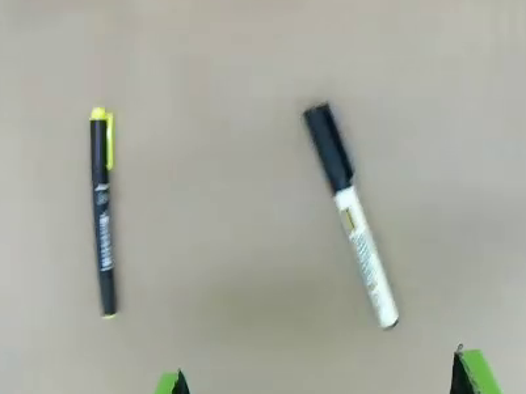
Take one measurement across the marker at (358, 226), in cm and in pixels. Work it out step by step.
Real size ~ 13.9 cm
Opposite edges: (315, 106), (394, 324)
Apparent size = sqrt((394 - 315)**2 + (324 - 106)**2) = 232 px
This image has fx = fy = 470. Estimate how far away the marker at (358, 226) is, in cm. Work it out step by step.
Depth = focal length * real size / apparent size = 470 * 13.9 / 232 = 28.2 cm
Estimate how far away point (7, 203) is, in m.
0.294
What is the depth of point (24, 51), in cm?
27.4
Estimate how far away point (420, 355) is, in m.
0.290
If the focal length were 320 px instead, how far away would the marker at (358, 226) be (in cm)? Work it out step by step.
Depth = focal length * real size / apparent size = 320 * 13.9 / 232 = 19.2 cm
